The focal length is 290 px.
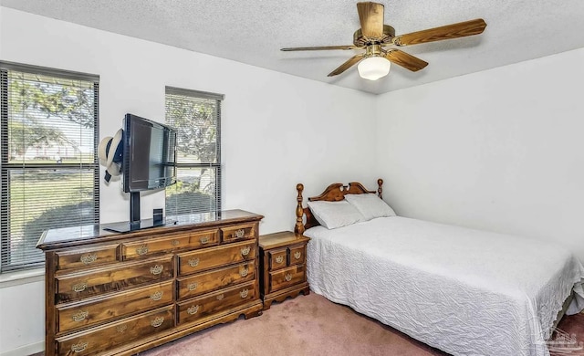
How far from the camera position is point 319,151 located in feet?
12.3

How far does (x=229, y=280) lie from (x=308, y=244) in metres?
1.04

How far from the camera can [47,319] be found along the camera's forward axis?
1.71m

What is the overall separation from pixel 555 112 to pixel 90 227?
423cm

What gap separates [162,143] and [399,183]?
3.19m

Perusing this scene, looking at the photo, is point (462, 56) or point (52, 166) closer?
point (52, 166)

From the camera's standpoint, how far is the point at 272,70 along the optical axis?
129 inches

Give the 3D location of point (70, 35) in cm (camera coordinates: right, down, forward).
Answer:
(-168, -108, 220)

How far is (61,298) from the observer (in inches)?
69.1

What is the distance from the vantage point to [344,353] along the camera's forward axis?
6.96ft

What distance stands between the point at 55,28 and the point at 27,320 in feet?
6.96

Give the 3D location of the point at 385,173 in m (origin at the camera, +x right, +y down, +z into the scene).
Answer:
(1.41, -0.06, 4.36)

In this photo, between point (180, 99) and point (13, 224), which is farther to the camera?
point (180, 99)

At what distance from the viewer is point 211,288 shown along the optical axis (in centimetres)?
236

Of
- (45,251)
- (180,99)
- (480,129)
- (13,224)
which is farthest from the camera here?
(480,129)

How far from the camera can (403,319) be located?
2275 mm

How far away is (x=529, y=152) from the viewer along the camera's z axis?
3.00m

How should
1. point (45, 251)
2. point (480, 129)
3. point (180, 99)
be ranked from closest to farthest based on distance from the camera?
point (45, 251), point (180, 99), point (480, 129)

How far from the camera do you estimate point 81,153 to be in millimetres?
2299

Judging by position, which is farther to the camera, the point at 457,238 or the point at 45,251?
the point at 457,238

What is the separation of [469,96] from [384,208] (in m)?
1.68

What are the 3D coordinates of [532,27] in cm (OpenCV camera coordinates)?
(188, -117, 227)

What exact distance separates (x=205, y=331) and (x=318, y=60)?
2.71 m
